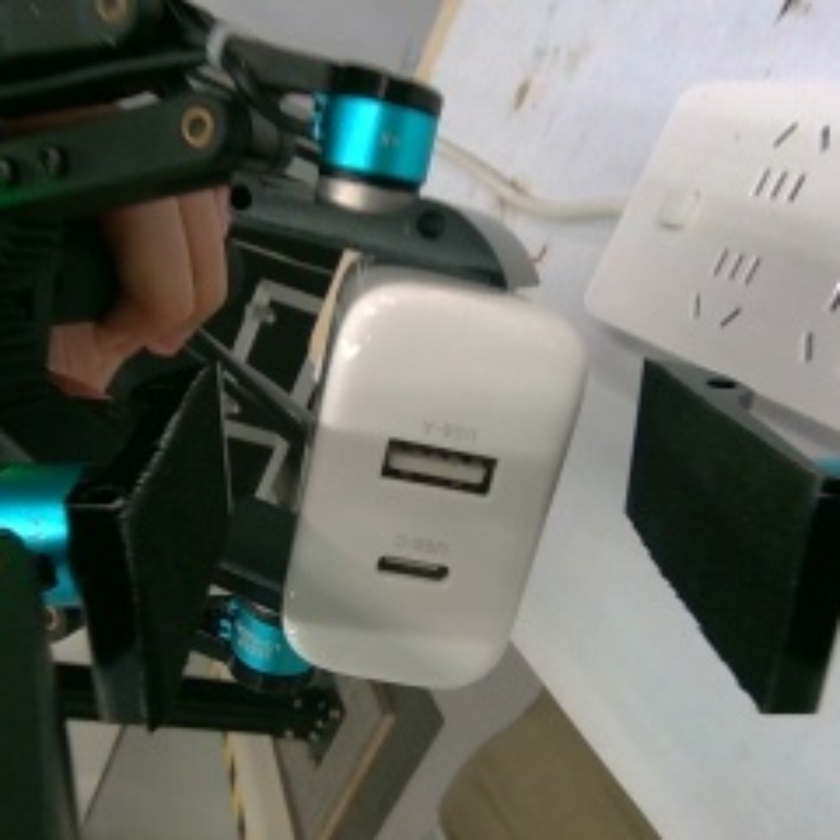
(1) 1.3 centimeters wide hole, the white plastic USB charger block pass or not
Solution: no
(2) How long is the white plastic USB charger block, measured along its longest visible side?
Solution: roughly 4.9 centimeters
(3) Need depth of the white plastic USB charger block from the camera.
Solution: roughly 8.0 centimeters
